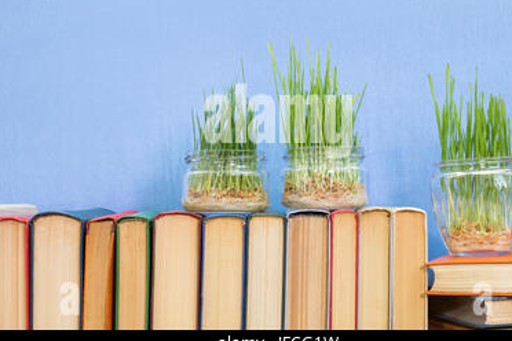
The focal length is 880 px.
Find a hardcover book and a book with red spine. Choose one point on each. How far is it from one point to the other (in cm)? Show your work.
Hardcover book: at (392, 268), depth: about 75.7 cm
Book with red spine: at (7, 274), depth: about 74.9 cm
Offset across the image: about 33.0 cm
Depth offset = 75.7 - 74.9 = 0.8 cm
Straight-line distance = sqrt(offset across the image^2 + depth offset^2) = sqrt(33.0^2 + 0.8^2) = 33.0 cm
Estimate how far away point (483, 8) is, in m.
0.957
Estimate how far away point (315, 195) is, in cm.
79.9
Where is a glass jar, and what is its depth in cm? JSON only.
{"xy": [476, 205], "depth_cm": 80.9}
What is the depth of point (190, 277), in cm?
74.6
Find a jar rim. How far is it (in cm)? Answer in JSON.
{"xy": [476, 161], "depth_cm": 81.3}
